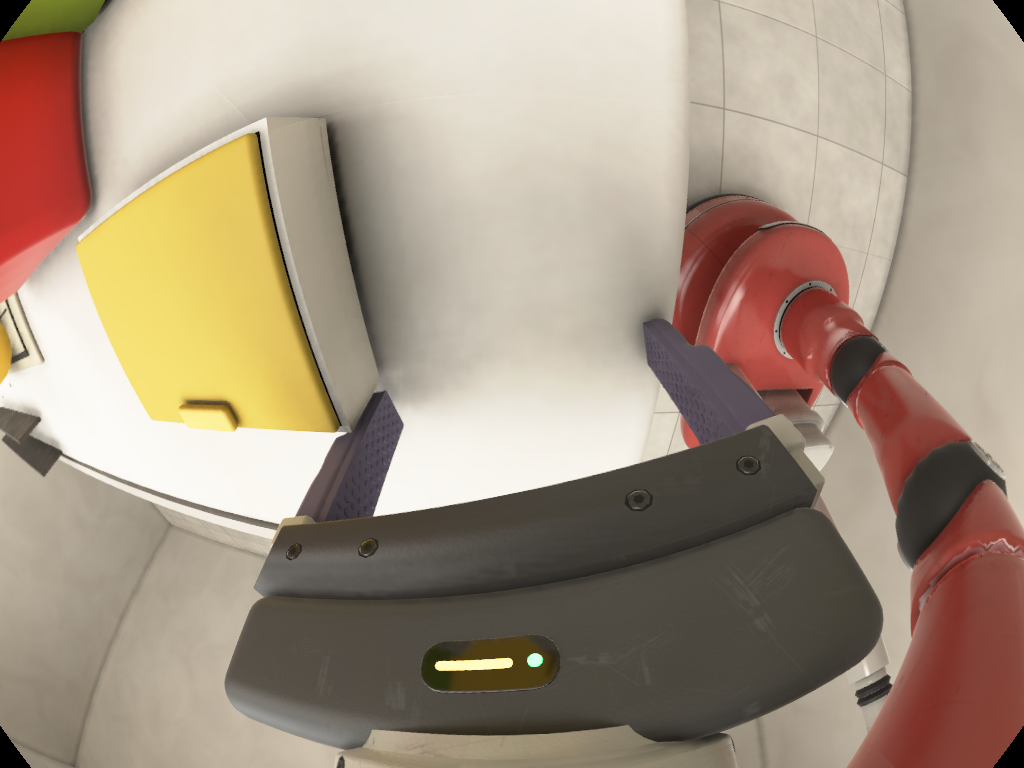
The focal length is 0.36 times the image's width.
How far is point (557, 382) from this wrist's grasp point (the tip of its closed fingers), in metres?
0.020

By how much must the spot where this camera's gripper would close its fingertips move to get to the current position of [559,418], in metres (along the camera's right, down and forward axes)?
(0.021, 0.019, 0.021)

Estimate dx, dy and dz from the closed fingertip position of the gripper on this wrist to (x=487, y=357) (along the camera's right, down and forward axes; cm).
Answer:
(-1.2, -0.8, 0.3)

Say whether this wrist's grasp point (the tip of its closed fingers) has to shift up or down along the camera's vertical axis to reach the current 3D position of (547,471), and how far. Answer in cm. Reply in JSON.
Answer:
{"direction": "down", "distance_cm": 5.0}

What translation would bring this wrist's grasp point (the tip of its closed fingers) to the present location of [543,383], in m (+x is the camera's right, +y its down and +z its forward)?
(0.012, 0.003, 0.009)

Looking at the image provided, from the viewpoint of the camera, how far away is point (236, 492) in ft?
0.797

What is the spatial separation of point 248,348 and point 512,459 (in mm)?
136

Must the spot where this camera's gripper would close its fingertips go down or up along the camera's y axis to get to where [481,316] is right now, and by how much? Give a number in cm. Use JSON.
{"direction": "up", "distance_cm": 2.4}

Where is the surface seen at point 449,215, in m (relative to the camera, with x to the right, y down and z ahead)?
(-0.022, -0.060, 0.121)

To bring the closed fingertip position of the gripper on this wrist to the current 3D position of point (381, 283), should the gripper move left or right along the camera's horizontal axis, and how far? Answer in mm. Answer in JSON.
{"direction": "left", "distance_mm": 53}

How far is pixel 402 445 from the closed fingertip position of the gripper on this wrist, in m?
0.079

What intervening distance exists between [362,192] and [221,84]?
9.0 centimetres

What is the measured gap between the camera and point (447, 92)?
9.5 centimetres

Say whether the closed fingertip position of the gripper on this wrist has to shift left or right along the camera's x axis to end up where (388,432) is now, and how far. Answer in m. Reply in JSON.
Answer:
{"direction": "left", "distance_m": 0.052}

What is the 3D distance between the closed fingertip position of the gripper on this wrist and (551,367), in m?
0.016

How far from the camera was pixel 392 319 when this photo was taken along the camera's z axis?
0.147 meters

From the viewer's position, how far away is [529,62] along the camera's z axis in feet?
0.289

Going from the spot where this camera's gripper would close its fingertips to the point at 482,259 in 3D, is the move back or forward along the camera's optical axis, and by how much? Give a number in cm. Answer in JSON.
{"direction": "back", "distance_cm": 2.2}

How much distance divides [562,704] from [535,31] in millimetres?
159

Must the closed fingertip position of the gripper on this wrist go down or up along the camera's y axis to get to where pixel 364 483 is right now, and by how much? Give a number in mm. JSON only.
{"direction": "down", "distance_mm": 38}
